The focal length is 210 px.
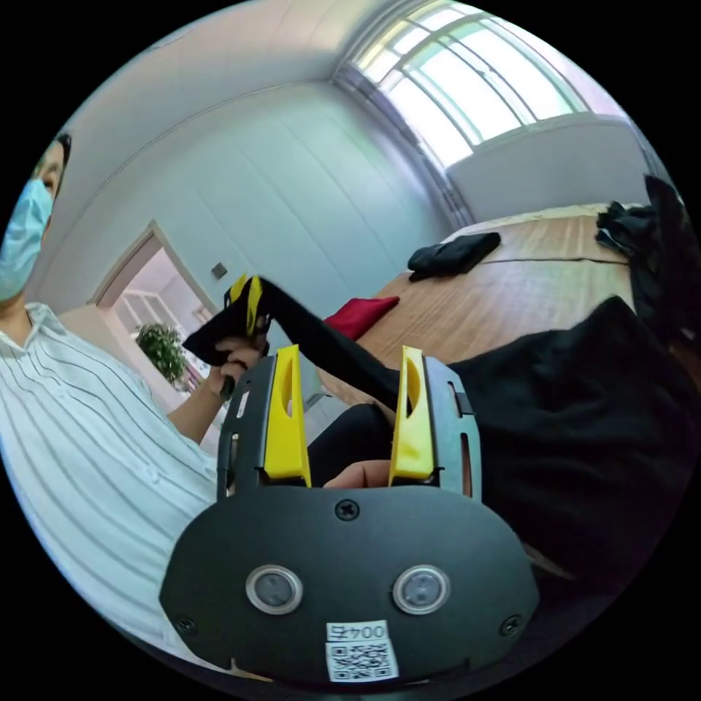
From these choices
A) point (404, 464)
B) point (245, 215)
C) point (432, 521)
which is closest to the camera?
point (432, 521)

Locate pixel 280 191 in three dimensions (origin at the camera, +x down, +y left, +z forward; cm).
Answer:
(-187.0, 76.9, 181.9)

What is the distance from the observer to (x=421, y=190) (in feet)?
7.50

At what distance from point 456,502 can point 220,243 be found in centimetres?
252.5

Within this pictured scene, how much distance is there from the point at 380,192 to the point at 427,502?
10.102ft

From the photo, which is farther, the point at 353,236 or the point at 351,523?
the point at 353,236

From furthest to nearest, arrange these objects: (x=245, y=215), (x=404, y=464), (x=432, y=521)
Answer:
(x=245, y=215) → (x=404, y=464) → (x=432, y=521)

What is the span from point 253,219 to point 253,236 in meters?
0.20

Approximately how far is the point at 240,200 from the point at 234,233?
1.345ft

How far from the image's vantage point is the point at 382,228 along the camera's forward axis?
2.31 m

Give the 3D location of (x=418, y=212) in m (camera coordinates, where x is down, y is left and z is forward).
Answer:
(-2.026, -0.996, 2.377)

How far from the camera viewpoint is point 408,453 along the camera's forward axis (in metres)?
0.06

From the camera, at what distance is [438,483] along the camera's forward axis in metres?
0.06

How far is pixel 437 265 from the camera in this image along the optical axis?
3.859 ft

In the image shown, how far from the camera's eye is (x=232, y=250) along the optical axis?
5.971 feet

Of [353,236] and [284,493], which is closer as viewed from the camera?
[284,493]

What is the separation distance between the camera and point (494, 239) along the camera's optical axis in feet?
3.10

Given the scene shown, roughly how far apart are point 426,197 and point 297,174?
5.976 ft

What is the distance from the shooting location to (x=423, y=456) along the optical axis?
0.206 feet

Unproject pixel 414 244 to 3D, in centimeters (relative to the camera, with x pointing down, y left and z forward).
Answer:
(-153.1, -91.9, 248.6)

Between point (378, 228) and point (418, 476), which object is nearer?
point (418, 476)

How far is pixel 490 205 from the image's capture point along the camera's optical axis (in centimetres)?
183.7
